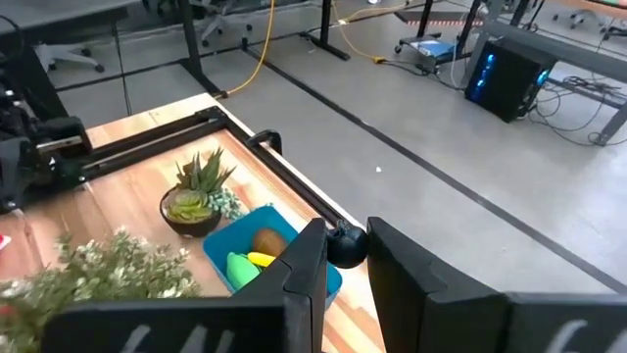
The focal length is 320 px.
* **greater camera distance (the spot at pixel column 611, row 39, the spot at pixel column 586, row 169):** spot at pixel column 611, row 39
* **camera-to-spot at pixel column 533, row 93 distance (meters):** 2.46
* **the spot at pixel column 579, row 140 camera depth (meters):** 2.46
* **camera range to the spot at pixel column 161, row 178 (meters):** 0.64
